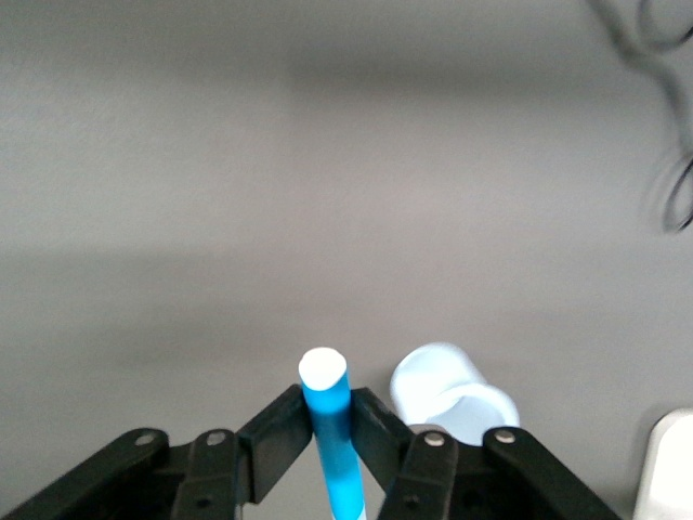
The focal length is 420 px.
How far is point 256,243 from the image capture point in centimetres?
39.6

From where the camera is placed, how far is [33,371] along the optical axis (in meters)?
0.399

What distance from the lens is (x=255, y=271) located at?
0.402m

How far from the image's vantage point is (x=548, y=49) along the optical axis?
1.273 ft

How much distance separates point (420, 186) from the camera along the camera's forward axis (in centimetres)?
40.2

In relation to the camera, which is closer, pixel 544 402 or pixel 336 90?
pixel 336 90

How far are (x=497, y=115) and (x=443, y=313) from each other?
20.1cm

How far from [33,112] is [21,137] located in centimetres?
2.4

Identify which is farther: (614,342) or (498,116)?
(614,342)

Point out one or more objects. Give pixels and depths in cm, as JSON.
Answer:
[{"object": "blue cup", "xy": [449, 397], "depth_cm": 34.2}, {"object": "blue marker", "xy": [332, 444], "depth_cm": 14.6}]

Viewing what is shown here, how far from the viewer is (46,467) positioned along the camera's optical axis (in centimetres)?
42.1

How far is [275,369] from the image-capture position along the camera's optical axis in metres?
0.426

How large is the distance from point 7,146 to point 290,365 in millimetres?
318

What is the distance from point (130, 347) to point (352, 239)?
23.9 cm

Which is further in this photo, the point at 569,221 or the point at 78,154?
the point at 569,221

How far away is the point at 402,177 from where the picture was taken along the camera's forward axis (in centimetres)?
39.8

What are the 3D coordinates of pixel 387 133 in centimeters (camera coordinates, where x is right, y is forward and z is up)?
(3.5, 38.8, 11.9)

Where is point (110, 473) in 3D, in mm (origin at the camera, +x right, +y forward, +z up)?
(-55, 96, -49)
